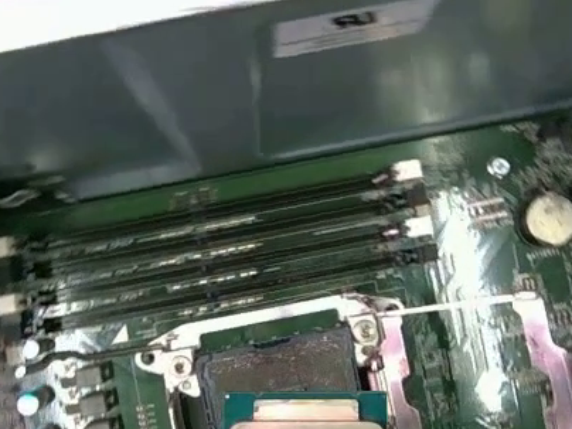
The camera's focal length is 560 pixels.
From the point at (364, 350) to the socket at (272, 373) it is 35 millimeters.
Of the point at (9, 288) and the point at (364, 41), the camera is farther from the point at (9, 288).
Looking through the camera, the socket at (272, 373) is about 207 millimeters away.
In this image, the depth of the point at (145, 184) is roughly 214 millimeters.
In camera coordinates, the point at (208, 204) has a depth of 216 millimeters.
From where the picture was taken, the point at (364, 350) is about 208 millimeters away.
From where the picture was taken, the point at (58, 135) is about 141 millimeters away.
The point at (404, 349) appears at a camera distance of 207 millimeters.
